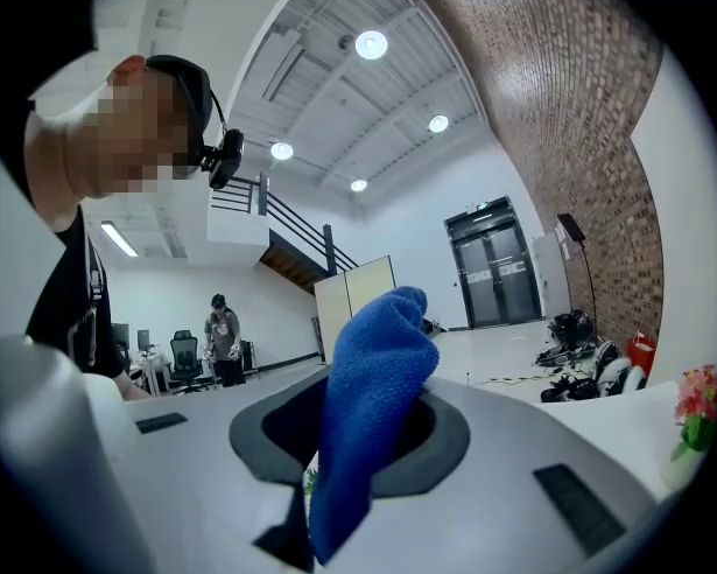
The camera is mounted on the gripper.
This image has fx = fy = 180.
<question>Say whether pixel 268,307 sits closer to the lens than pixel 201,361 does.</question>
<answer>no</answer>
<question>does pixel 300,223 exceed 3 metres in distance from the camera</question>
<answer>yes</answer>
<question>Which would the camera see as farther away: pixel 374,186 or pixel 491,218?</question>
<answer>As for pixel 374,186 and pixel 491,218, the farther away is pixel 374,186.</answer>
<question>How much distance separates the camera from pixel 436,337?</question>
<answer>Measured from the camera, pixel 436,337 is 4.63 metres away.</answer>
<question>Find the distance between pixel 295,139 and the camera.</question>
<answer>The estimated depth of pixel 295,139 from the camera is 3.87 metres.</answer>
